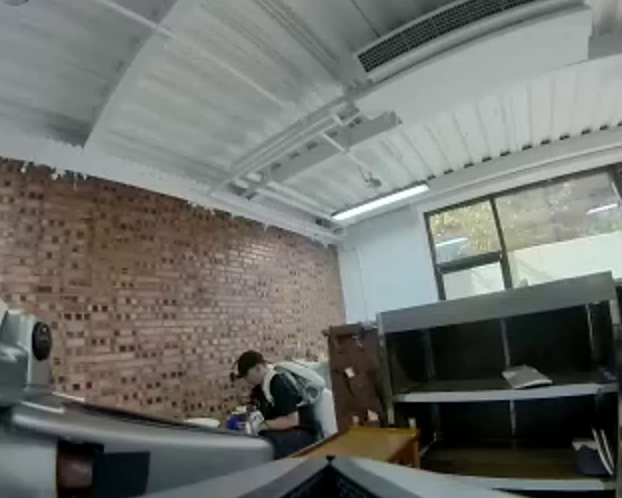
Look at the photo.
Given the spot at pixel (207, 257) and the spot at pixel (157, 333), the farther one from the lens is the spot at pixel (207, 257).
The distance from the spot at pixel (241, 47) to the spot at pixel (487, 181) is 3.25 meters.
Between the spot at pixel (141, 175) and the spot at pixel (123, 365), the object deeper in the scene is the spot at pixel (141, 175).
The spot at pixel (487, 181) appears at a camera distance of 3.61 meters.
